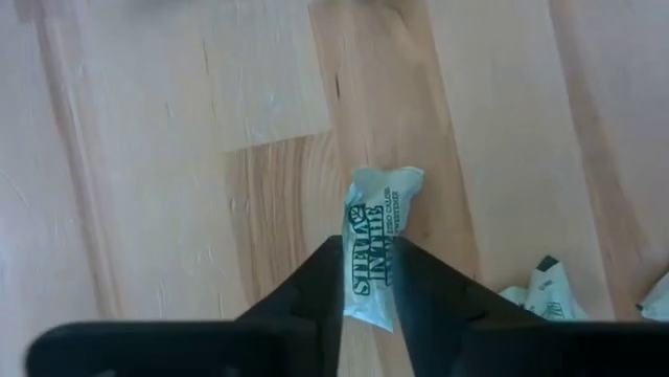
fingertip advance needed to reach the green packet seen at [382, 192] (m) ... 0.009
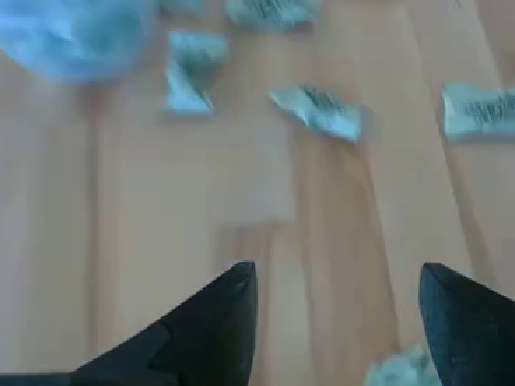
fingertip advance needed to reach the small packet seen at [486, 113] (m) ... 0.164
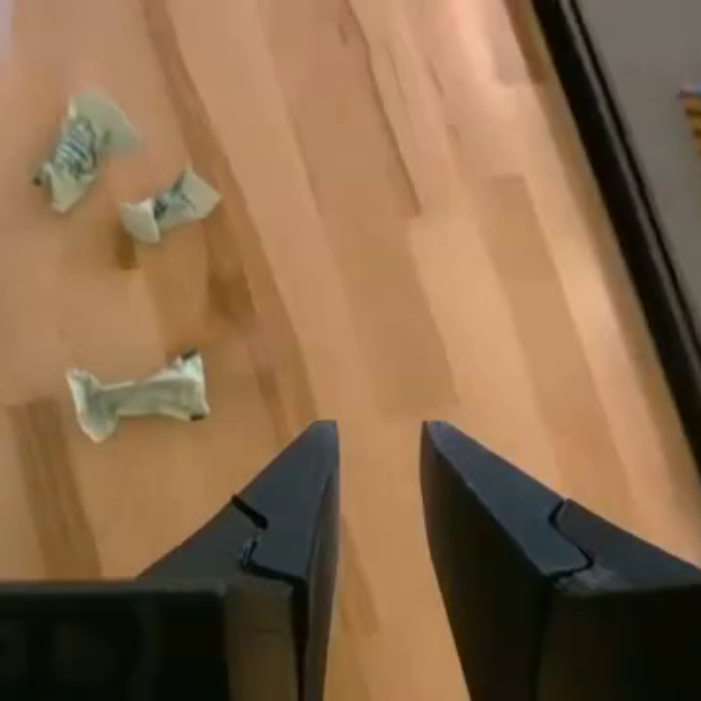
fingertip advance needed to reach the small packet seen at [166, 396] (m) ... 0.136
